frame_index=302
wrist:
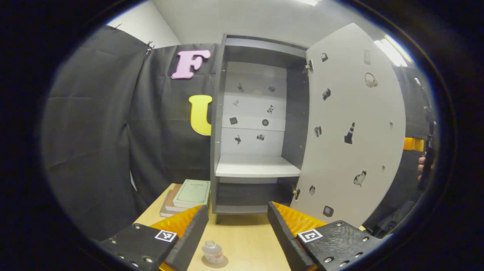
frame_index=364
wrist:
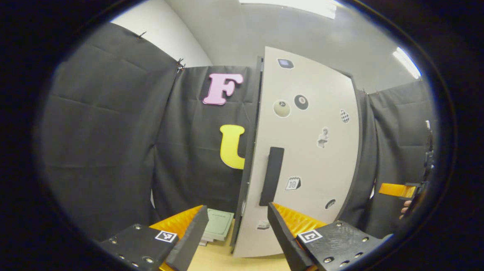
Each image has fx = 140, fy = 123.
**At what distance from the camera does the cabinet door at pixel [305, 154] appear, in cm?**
Around 32.0 centimetres.

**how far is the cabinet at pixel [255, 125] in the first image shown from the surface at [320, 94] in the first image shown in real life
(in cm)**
Around 42.3 centimetres.

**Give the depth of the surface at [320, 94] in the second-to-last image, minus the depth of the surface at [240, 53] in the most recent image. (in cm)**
-159.1 centimetres.

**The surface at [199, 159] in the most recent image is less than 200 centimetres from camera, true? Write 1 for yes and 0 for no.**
1

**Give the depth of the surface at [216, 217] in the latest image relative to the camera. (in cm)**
Around 61.8 centimetres.

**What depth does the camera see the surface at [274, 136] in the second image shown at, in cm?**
Around 32.7 centimetres.

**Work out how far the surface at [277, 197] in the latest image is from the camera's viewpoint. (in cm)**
Around 30.8 centimetres.

